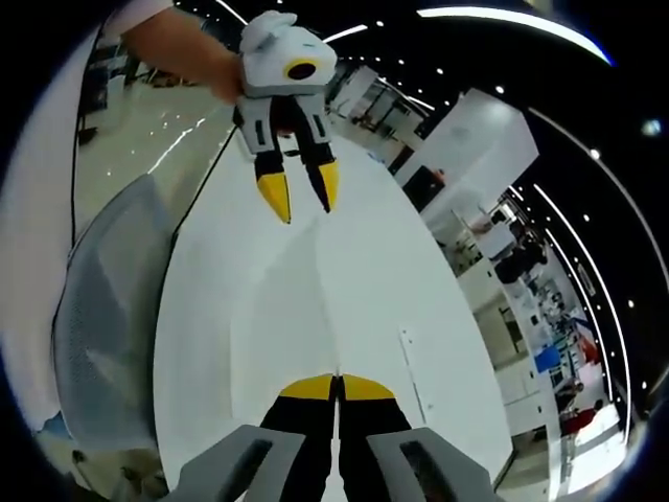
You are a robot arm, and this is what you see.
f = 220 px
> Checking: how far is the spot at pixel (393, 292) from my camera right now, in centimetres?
The camera is 68.0 cm from the spot at pixel (393, 292).
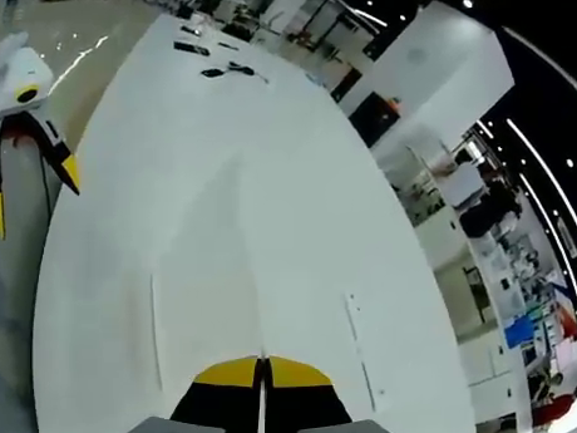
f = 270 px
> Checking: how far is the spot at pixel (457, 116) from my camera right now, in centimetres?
The camera is 278.4 cm from the spot at pixel (457, 116).
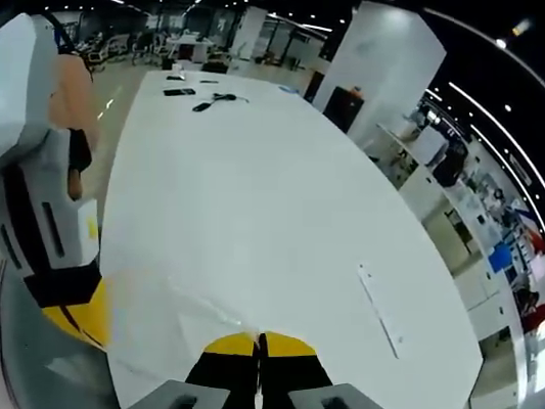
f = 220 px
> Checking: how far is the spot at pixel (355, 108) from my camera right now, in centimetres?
The camera is 247.3 cm from the spot at pixel (355, 108).
